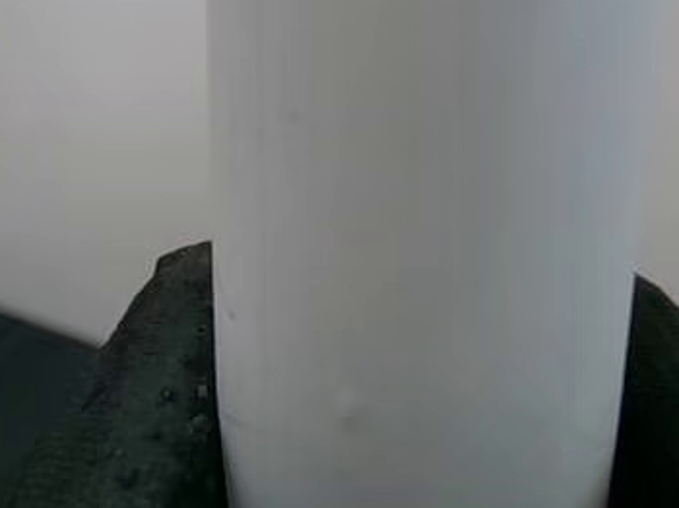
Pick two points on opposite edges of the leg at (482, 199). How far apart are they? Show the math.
Physical size: about 3.3 cm
Edges: (214, 199), (637, 199)
Apparent size = 637 - 214 = 423 px
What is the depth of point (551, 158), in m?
0.056
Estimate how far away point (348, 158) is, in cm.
5.5
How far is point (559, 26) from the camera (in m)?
0.055
